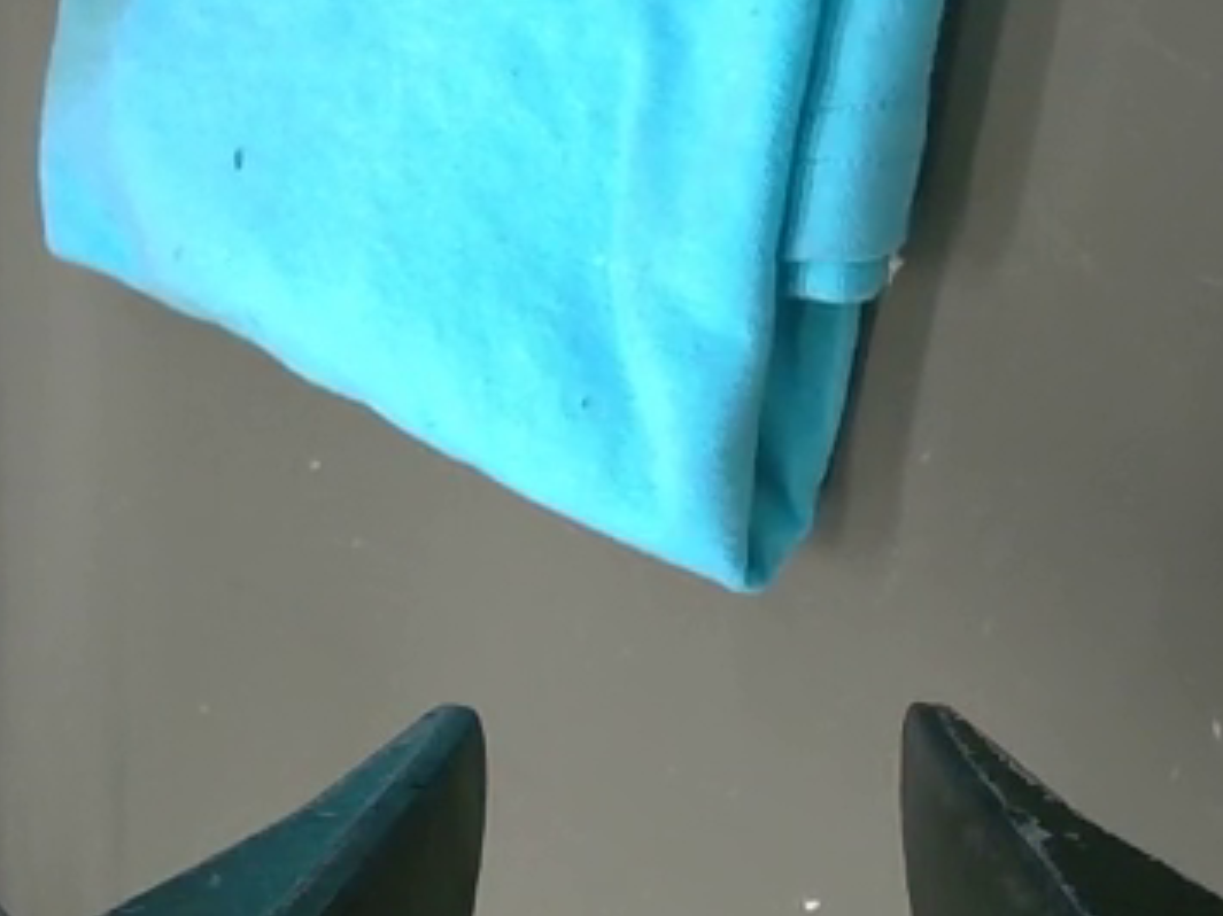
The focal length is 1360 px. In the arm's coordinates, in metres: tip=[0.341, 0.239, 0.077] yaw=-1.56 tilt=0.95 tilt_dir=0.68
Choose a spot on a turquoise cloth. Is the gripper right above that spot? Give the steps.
Turquoise cloth: at (490, 70)
Spot straight below the gripper: (977, 630)
Gap right in the image ≈ -0.072 m
Gap up in the image ≈ 0.081 m
Image right, in the arm's axes = (cos(yaw), sin(yaw)) = (cos(-1.56), sin(-1.56)) = (0.011, -1.000)
Image up, in the arm's axes = (-sin(yaw), cos(yaw)) = (1.000, 0.011)
Move = gap right × image right + gap up × image up = -0.072 × (0.011, -1.000) + 0.081 × (1.000, 0.011) = (0.080, 0.073) m
Goal = tip + move = (0.341, 0.239) + (0.080, 0.073) = (0.421, 0.312) m
Distance to move = √(0.080² + 0.073²) = 0.108 m
Lined up (within 0.02 m)? 0.108 ≥ 0.02, so no
